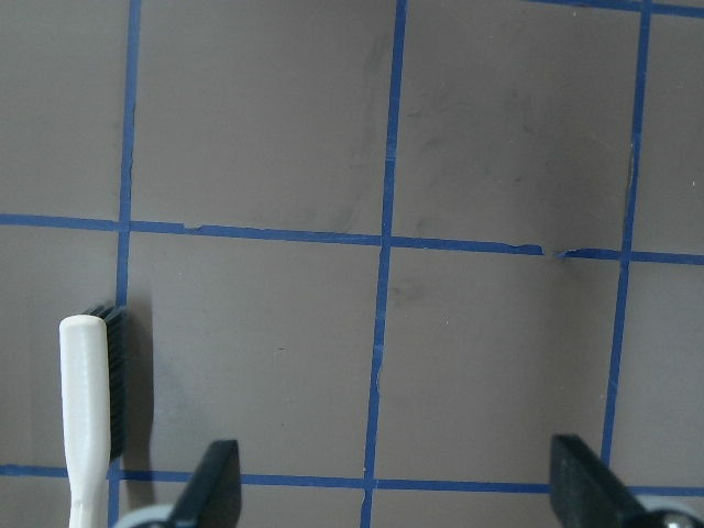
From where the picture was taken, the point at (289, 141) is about 473 millimeters away.
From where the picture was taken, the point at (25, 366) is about 474 millimeters away.
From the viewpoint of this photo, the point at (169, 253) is 474 millimeters away.
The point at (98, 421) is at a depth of 427 millimeters.
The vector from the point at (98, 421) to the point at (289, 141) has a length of 295 millimeters.
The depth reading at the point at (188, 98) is 465 millimeters.
